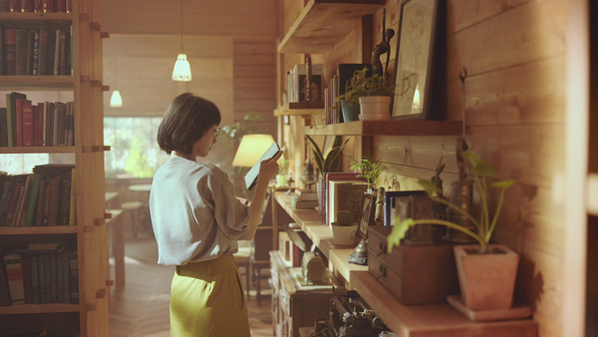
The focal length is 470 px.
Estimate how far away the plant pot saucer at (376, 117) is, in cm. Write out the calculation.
Endpoints: (358, 117), (390, 117)
True size ≈ 8.9 cm
Size in pixels = 390 − 358 = 32 px
Depth = focal length × true size ÷ size in pixels = 470 × 8.9 ÷ 32 = 130.7 cm
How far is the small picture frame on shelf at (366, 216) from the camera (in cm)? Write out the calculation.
Endpoints: (369, 193), (362, 238)
True size ≈ 16.3 cm
Size in pixels = √((369 − 362)² + (238 − 193)²) = 46 px
Depth = focal length × true size ÷ size in pixels = 470 × 16.3 ÷ 46 = 166.5 cm
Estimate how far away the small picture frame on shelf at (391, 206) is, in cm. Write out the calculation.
Endpoints: (383, 195), (426, 195)
True size ≈ 12.3 cm
Size in pixels = 426 − 383 = 43 px
Depth = focal length × true size ÷ size in pixels = 470 × 12.3 ÷ 43 = 134.4 cm
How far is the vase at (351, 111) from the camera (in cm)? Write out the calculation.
Endpoints: (345, 100), (345, 122)
True size ≈ 7.8 cm
Size in pixels = 122 − 100 = 22 px
Depth = focal length × true size ÷ size in pixels = 470 × 7.8 ÷ 22 = 166.6 cm
